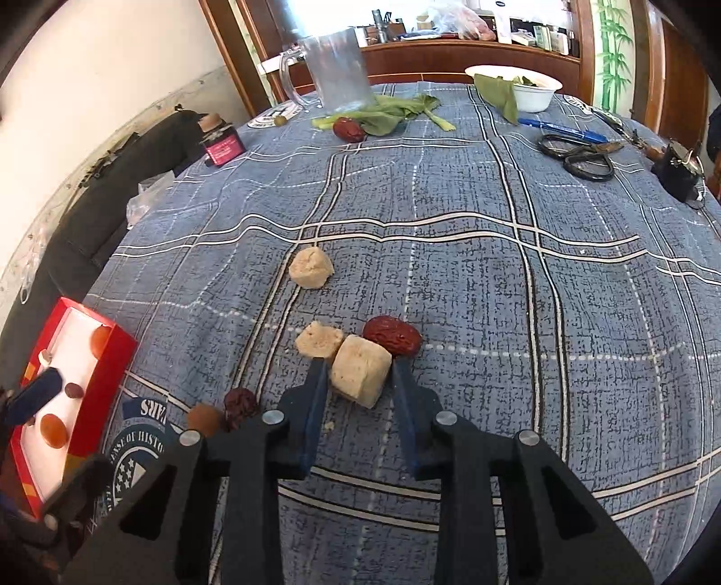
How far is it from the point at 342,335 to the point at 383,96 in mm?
368

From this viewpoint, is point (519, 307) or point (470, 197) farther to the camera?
point (470, 197)

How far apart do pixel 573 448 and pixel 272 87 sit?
4.673 ft

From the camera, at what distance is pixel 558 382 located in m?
0.101

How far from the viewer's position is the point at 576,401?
9.3 cm

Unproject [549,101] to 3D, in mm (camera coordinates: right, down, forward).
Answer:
(273, -280, 246)

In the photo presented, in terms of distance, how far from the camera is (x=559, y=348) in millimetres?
110

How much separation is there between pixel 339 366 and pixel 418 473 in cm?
5.9

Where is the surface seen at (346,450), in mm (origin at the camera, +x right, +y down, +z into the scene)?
(-5, 67, 109)

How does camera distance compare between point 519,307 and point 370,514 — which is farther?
point 519,307

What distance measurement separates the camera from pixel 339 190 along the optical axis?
224 millimetres

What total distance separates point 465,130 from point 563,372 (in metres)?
0.273

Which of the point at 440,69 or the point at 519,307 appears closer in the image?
the point at 519,307

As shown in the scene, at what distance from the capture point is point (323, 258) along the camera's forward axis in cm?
16.4

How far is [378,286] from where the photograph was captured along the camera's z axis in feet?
0.512

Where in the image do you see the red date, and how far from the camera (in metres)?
(391, 335), 0.124 metres

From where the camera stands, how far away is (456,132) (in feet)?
0.833

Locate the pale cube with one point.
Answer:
(361,377)

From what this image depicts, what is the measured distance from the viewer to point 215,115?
304 mm
